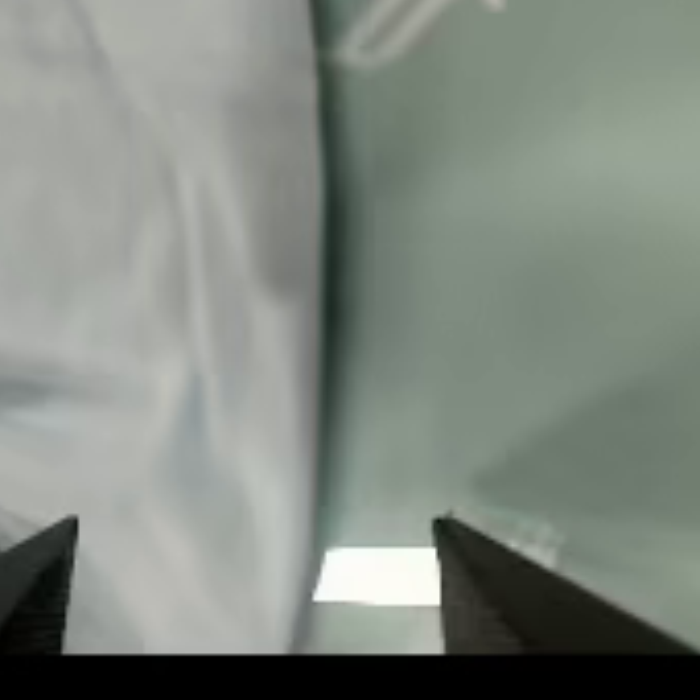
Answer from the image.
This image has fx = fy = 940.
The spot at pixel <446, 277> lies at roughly 16 cm from the camera.
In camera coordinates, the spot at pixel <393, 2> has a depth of 14 cm.
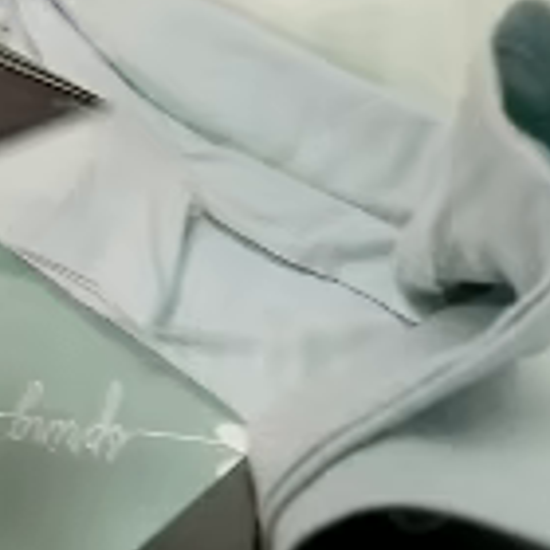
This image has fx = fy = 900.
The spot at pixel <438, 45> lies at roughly 42 cm from the camera.
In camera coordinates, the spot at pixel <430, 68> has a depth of 42 cm.
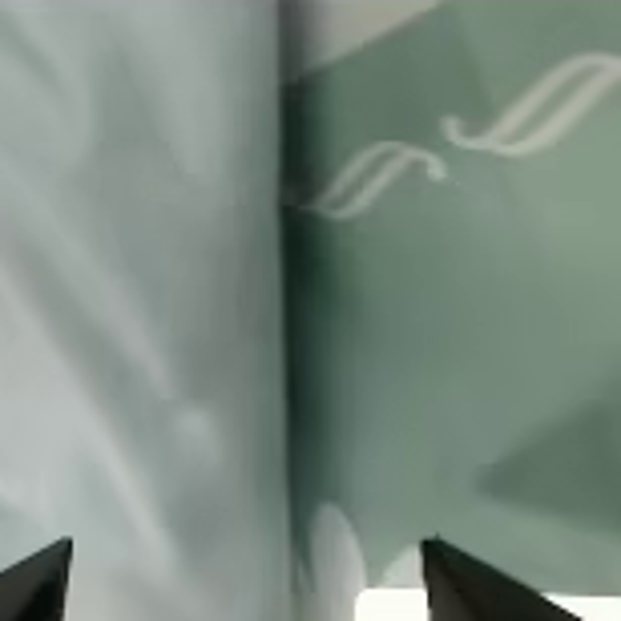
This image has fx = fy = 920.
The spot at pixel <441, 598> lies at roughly 18 cm from the camera.
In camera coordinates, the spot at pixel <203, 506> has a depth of 23 cm.
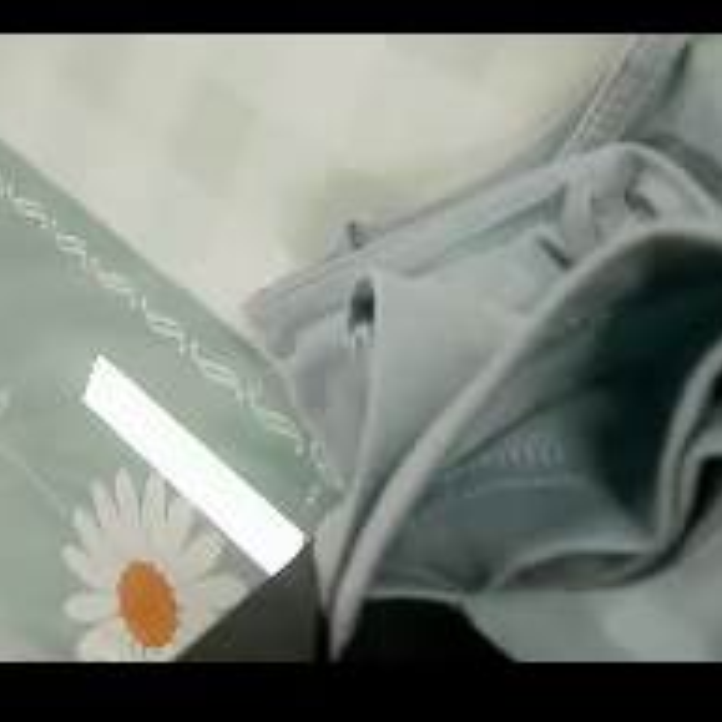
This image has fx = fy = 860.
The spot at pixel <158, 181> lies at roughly 35 cm from the camera.
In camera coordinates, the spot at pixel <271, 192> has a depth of 32 cm.
